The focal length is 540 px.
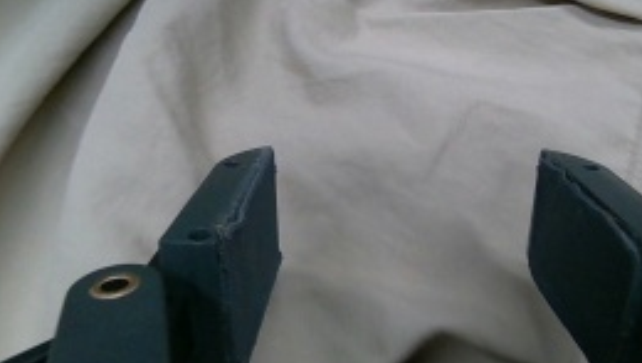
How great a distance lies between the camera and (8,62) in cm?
14.1

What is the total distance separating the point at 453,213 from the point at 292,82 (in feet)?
0.176

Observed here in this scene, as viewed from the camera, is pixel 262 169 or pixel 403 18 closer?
pixel 262 169

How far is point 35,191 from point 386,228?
0.243 feet

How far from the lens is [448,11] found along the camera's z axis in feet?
0.489

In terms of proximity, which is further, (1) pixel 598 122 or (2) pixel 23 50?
(2) pixel 23 50

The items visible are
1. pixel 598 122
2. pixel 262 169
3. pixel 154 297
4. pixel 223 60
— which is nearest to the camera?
pixel 154 297

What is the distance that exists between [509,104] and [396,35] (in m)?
0.038

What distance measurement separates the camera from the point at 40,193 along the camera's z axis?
11.7 centimetres

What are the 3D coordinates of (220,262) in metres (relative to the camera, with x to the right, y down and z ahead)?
(-0.012, 0.010, 0.068)

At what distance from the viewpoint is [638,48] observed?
134mm

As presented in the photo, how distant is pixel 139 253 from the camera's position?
0.105m

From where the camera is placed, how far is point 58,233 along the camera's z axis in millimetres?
108

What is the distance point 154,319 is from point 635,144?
0.105m

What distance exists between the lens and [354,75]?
13.1 cm

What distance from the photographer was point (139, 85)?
0.129m

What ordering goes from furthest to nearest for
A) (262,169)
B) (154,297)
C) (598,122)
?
1. (598,122)
2. (262,169)
3. (154,297)

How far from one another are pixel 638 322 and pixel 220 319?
5.4 cm

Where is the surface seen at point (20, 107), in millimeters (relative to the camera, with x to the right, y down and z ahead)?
(-70, -17, 131)

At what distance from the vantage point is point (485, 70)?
13.4cm

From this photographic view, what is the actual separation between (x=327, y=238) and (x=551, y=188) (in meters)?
0.043

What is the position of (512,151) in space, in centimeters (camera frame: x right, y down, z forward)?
(4.2, -0.6, 11.4)

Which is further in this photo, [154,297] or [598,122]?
[598,122]
